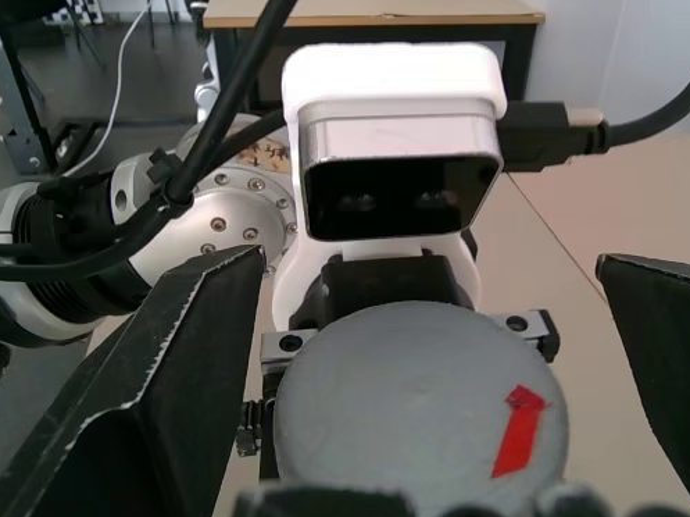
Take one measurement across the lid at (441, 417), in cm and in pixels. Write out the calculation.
Physical size ≈ 4.8 cm
Endpoints: (291, 365), (565, 461)
Apparent size = √((565 − 291)² + (461 − 365)²) = 290 px
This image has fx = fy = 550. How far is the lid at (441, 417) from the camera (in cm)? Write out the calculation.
Distance from the camera = focal length × physical size ÷ apparent size = 550 × 4.8 ÷ 290 = 9.1 cm
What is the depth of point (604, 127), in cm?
13.3
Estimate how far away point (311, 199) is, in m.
0.113
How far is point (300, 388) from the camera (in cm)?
9.4
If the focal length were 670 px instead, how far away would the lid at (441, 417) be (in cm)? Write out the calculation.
Distance from the camera = focal length × physical size ÷ apparent size = 670 × 4.8 ÷ 290 = 11.1 cm
